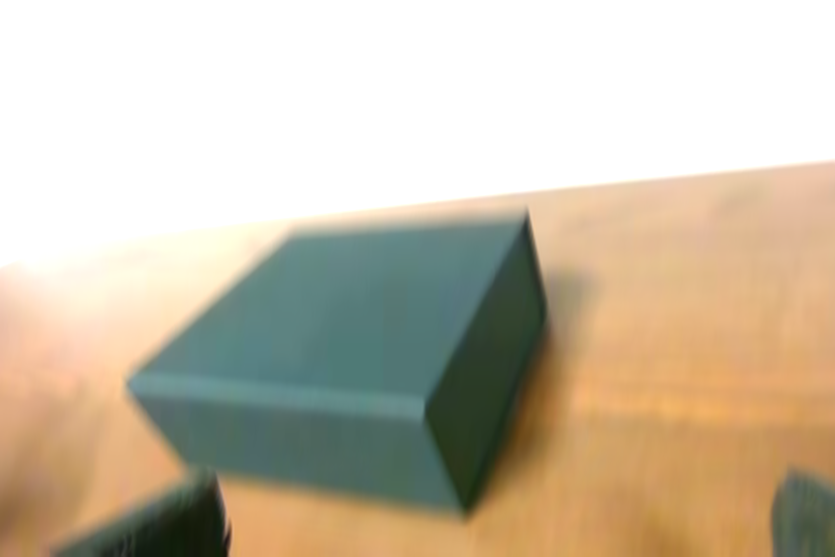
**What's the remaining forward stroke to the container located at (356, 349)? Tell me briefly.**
Still 191 millimeters.

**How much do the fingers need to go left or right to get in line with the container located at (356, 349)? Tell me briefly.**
From here, 72 millimeters left.

